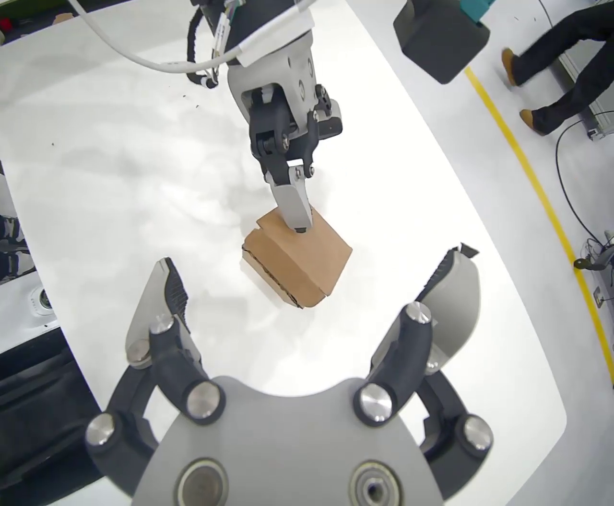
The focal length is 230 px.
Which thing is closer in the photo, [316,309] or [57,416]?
[316,309]

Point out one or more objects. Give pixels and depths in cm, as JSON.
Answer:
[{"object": "part-folded carton", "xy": [298, 261], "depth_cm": 17.8}]

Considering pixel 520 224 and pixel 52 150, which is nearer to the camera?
pixel 52 150

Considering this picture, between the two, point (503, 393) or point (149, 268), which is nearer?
point (149, 268)

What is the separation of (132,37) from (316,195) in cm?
35.1

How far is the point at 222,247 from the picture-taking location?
0.953 ft

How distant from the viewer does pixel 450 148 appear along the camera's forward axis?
4.151 feet

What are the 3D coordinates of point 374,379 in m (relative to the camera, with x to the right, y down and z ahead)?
(0.024, 0.038, 0.063)

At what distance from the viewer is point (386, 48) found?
130.6 cm

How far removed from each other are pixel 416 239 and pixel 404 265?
4.7cm

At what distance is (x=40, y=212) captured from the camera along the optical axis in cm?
25.8

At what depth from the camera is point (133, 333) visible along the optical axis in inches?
3.41

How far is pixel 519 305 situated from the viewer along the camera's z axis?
365mm

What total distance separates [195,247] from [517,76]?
2.512 meters

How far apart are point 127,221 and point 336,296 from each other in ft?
0.909

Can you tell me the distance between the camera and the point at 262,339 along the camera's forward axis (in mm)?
283

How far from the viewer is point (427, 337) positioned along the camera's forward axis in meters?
0.075

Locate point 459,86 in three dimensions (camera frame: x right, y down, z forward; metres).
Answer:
(1.111, -1.061, 1.381)
